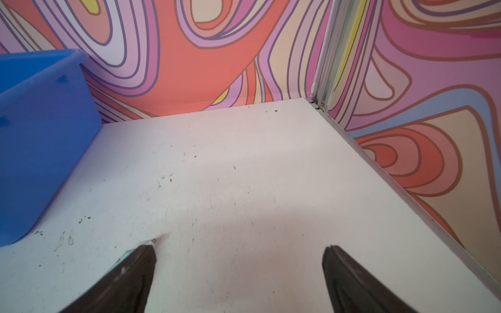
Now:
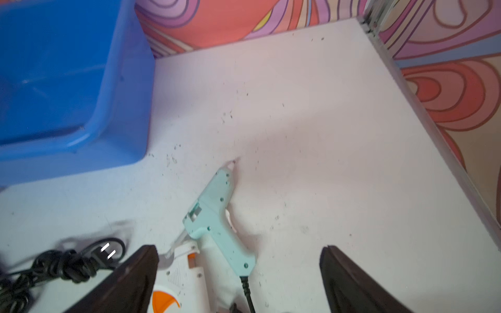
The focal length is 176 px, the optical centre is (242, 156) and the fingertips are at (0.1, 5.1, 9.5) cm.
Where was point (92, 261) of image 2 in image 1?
out of view
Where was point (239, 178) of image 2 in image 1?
[160, 267]
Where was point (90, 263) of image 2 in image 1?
out of view
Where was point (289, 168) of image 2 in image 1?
[236, 248]
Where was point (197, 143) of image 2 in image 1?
[115, 214]
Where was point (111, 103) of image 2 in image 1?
out of view
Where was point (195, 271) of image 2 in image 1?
out of view
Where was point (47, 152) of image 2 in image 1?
out of view
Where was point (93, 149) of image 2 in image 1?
out of view
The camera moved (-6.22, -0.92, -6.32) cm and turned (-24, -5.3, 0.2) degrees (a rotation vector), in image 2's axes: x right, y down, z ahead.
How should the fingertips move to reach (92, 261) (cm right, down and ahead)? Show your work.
Same point in image 1: out of view, so can't triangulate
Estimated depth ≈ 23.3 cm
Right of the camera ≈ -19.9 cm
Down from the camera ≈ 13.1 cm
Offset = (right, down, depth) − fingertips = (-19.9, 13.1, 23.3) − (0.1, 5.1, 9.5) = (-20.0, 8.0, 13.8) cm
If I closed now, would that point be between the fingertips? no
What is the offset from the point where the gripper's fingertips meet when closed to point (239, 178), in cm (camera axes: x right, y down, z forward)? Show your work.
Same point in image 1: (160, 267)
Lens distortion: small
Without the rotation = (160, 267) rotated by (24, 5.3, -0.2) degrees = (189, 180)
Shift in x = 189 − 239 = -50 px
Pixels from centre = 189 − 242 = -53 px
Depth = (focal length × move right − pixels from centre × move ahead) / shift = (176 × (-6.22) − (-53) × (-6.32)) / (-50) = (-1094.72 − 334.96) / (-50) = -1429.68 / (-50) = 28.6 cm
Right of the camera ≈ -0.4 cm
Down from the camera ≈ 3.3 cm
Offset = (right, down, depth) − fingertips = (-0.4, 3.3, 28.6) − (0.1, 5.1, 9.5) = (-0.5, -1.8, 19.1) cm
If I closed now, would that point be between the fingertips? no
